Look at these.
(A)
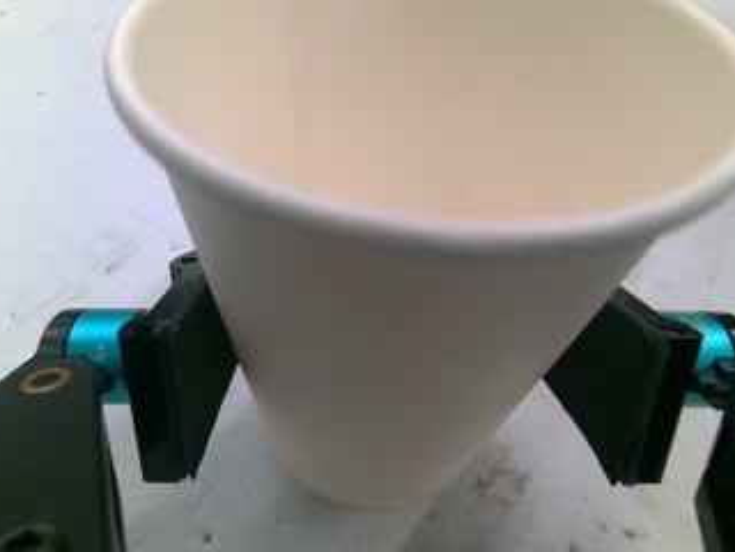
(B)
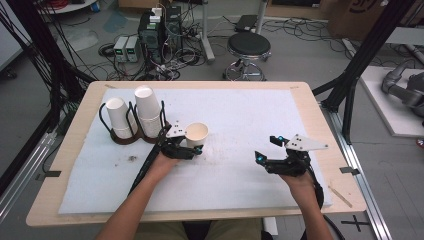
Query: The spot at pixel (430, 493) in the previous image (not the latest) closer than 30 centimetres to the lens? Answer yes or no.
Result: yes
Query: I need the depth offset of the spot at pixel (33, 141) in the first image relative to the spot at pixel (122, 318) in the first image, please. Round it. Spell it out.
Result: eleven centimetres
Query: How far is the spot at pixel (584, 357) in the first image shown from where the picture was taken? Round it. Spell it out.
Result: nine centimetres
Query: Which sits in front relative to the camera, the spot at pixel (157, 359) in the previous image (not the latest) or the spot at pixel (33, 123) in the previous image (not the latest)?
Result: the spot at pixel (157, 359) in the previous image (not the latest)
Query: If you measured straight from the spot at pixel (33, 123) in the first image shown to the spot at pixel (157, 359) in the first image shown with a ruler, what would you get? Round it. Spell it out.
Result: seventeen centimetres
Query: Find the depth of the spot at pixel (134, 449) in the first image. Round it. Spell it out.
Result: eleven centimetres
